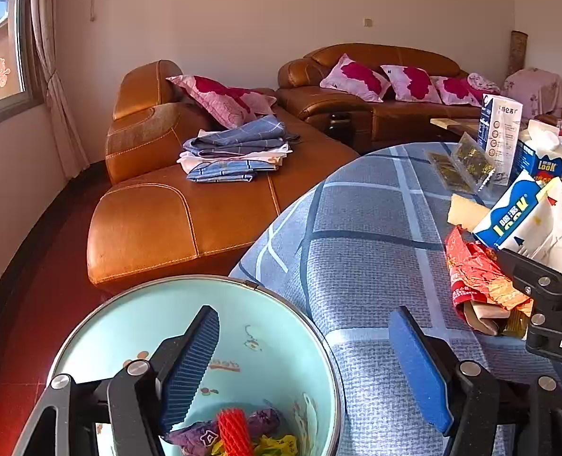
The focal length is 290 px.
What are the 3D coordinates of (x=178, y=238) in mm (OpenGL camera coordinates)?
(-281, -27, -771)

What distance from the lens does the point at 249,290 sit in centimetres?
23.2

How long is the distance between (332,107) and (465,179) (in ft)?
4.970

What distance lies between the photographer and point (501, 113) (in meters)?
0.286

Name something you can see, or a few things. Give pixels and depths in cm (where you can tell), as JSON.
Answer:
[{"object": "carton", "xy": [540, 228], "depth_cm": 12.8}, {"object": "red foam net", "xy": [239, 453]}, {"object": "brown leather sofa", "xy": [189, 219], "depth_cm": 79.7}, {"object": "red wrapper", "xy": [478, 276], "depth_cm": 14.6}, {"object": "blue-grey checked cloth", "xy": [374, 228], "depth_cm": 25.7}, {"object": "pale blue bin", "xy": [303, 318], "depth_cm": 20.6}]

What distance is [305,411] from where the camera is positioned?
23.9 centimetres

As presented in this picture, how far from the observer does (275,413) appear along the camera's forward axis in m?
0.306

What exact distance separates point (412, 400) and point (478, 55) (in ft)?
13.155

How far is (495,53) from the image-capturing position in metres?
2.533

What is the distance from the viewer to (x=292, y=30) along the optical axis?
7.033ft

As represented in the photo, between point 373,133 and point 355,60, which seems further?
point 355,60

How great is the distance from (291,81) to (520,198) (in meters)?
2.275

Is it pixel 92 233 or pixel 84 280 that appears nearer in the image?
pixel 92 233

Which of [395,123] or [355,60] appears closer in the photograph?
[395,123]

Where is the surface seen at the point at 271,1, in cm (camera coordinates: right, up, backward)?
(-12.7, 194.6, -195.5)

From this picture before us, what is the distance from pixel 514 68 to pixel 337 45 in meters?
2.832

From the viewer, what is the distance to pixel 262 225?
793 millimetres

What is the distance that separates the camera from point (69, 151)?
6.104 ft
